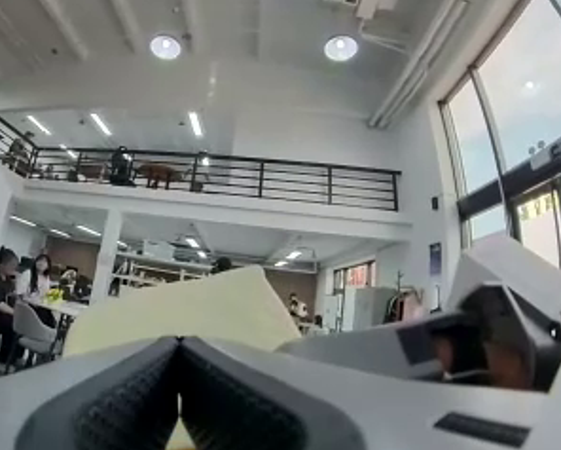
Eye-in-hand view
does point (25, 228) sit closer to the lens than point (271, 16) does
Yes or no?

No

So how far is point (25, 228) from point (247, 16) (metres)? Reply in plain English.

Around 7.51 metres, point to point.

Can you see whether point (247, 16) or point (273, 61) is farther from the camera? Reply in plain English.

Point (273, 61) is deeper.

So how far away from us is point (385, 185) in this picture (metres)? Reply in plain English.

About 5.72 metres.

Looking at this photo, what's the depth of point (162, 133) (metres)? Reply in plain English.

Around 6.11 metres.

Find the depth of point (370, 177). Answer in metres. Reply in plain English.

I'd say 5.71 metres.

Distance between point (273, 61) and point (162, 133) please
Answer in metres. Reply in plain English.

About 3.03 metres apart.

